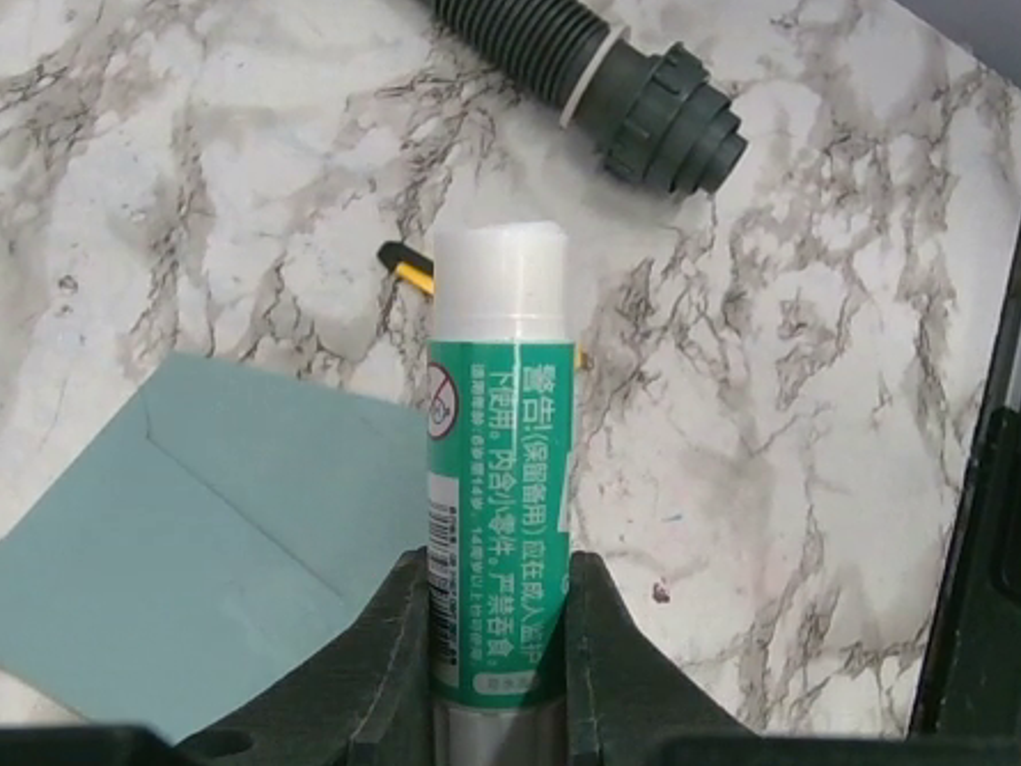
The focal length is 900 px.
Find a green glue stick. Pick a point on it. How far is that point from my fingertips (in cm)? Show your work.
Where the fingertips would meet: pixel (508, 574), depth ≈ 14.9 cm
Green glue stick: pixel (499, 473), depth ≈ 11.1 cm
Ahead = object depth − fingertip depth = 11.1 − 14.9 = -3.8 cm
Right of the fingertips ≈ 0.1 cm
Down from the fingertips ≈ -1.7 cm
Total distance = √(ahead² + right² + down²) = √((-3.8)² + 0.1² + (-1.7)²) = 4.2 cm
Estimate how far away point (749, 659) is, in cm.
40.7
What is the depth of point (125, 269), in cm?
36.4
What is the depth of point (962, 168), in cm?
56.7
